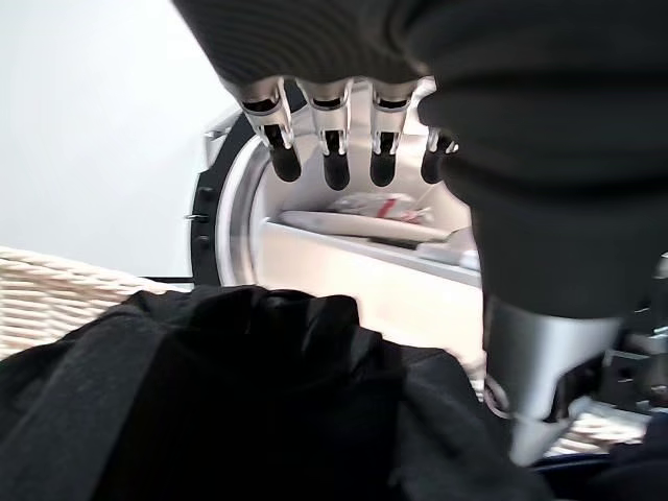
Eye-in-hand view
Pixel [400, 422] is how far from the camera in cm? Roughly 8.7 cm
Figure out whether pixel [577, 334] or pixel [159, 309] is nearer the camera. Pixel [577, 334]
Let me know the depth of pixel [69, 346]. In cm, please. Roughly 9.1 cm
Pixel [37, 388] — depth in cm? Roughly 8.3 cm
